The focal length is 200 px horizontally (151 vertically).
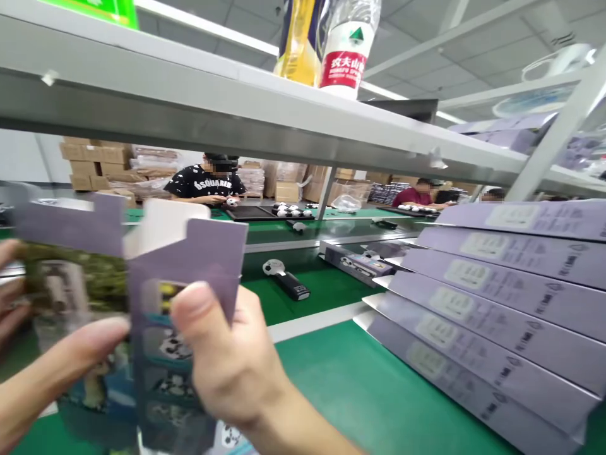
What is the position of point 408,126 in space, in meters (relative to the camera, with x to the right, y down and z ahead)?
(0.166, -0.214, 0.337)

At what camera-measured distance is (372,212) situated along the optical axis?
212.9 centimetres

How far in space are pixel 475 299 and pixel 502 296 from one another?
30mm

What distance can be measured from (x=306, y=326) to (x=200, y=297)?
0.382m

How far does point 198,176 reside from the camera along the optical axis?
1.211 metres

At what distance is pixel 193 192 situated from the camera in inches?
48.79

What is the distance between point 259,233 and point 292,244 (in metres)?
0.312

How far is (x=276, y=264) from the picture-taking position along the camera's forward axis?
0.572 metres

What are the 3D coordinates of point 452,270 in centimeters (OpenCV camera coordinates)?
(24.5, 9.4, 37.0)

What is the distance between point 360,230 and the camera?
5.680ft

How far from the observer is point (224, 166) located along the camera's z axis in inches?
46.11

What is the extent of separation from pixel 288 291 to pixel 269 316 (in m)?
0.093

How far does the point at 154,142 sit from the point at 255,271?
102.9 centimetres

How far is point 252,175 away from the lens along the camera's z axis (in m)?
5.436

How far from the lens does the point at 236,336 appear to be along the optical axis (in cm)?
10.4

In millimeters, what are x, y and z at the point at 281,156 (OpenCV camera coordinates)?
(-133, -557, 1149)

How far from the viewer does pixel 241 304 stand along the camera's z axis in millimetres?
126
